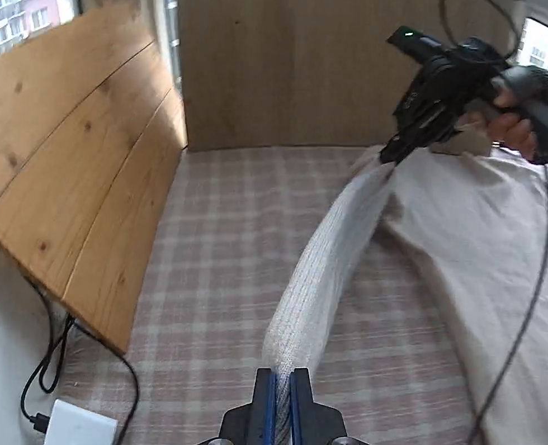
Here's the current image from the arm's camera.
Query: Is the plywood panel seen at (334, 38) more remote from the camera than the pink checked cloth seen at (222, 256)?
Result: yes
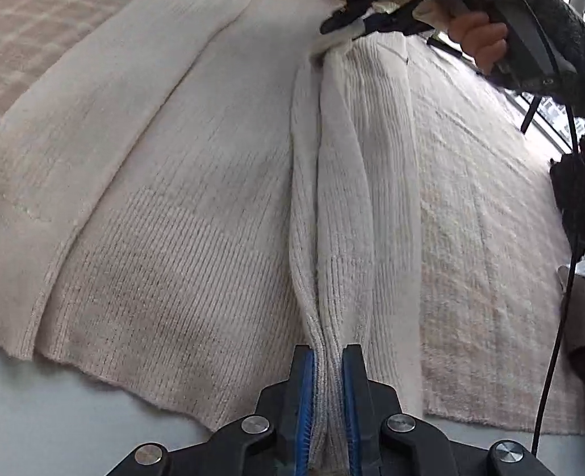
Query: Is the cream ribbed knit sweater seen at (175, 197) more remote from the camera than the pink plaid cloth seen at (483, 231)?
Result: no
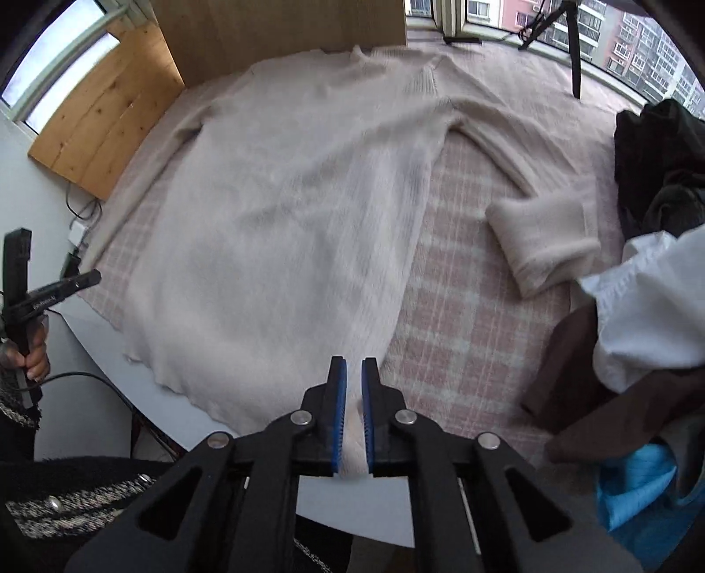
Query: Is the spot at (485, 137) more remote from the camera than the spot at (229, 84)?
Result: no
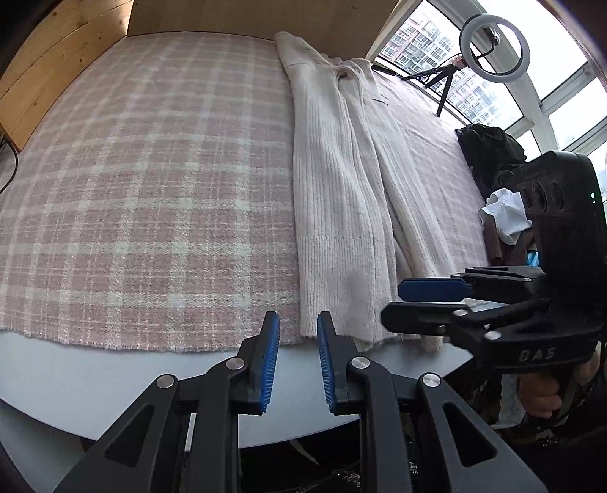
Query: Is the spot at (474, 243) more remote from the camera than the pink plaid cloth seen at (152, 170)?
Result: yes
